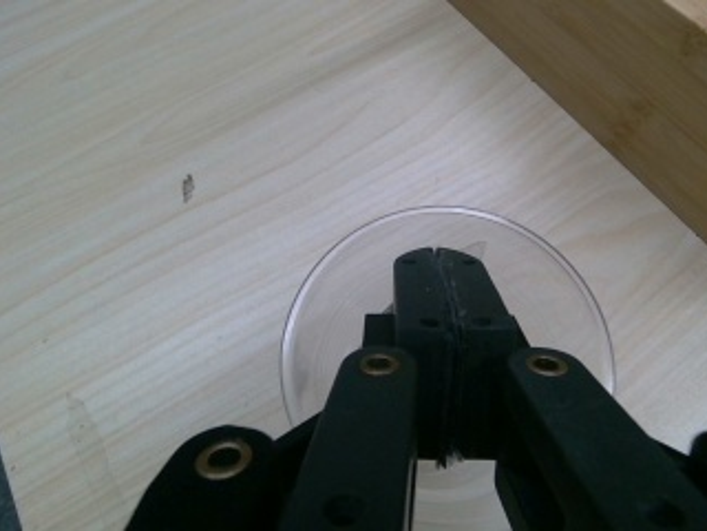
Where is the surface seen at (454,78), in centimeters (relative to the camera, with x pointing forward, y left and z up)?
(25.1, -5.4, 9.9)

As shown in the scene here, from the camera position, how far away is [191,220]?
0.23 meters

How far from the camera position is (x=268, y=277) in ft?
0.71

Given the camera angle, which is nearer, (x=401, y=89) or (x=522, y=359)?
(x=522, y=359)

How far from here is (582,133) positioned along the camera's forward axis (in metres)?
0.23

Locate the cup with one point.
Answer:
[345, 288]

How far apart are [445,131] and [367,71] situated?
0.06 meters

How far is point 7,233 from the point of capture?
242 mm

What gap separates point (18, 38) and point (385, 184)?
9.53 inches

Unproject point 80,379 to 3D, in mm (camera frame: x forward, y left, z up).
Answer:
(208, 113, -47)

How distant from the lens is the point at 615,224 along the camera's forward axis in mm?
207

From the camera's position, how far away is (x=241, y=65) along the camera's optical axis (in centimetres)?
27.1

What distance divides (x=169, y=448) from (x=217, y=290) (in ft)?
0.22

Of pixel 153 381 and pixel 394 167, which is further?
pixel 394 167

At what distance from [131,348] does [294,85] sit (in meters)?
0.15

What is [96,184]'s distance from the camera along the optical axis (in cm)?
24.8

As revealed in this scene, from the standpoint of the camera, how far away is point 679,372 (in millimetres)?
179

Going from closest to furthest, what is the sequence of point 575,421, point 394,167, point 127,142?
1. point 575,421
2. point 394,167
3. point 127,142
